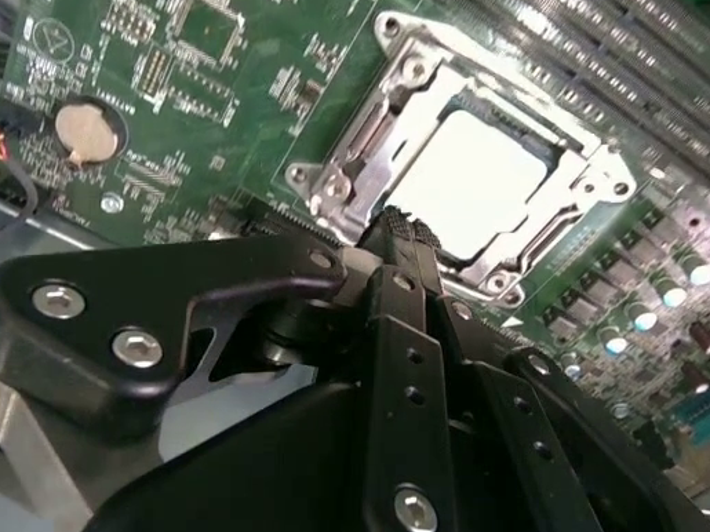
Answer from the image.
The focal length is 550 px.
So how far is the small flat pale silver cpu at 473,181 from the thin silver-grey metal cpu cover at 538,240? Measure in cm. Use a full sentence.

Taking depth into account, the small flat pale silver cpu at 473,181 and the thin silver-grey metal cpu cover at 538,240 are 4 cm apart.

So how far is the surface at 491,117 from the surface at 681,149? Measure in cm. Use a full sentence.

Taking depth into account, the surface at 491,117 and the surface at 681,149 are 6 cm apart.

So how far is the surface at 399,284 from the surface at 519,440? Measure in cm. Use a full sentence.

Taking depth into account, the surface at 399,284 and the surface at 519,440 are 5 cm apart.

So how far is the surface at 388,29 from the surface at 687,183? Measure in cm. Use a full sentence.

Taking depth into account, the surface at 388,29 and the surface at 687,183 are 11 cm apart.

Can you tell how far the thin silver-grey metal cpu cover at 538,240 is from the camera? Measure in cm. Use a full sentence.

In this image, the depth of the thin silver-grey metal cpu cover at 538,240 is roughly 19 cm.

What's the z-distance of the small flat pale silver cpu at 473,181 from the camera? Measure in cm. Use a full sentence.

The image puts the small flat pale silver cpu at 473,181 at a depth of 18 cm.

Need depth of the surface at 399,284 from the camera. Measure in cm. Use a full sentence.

The range from the camera to the surface at 399,284 is 12 cm.

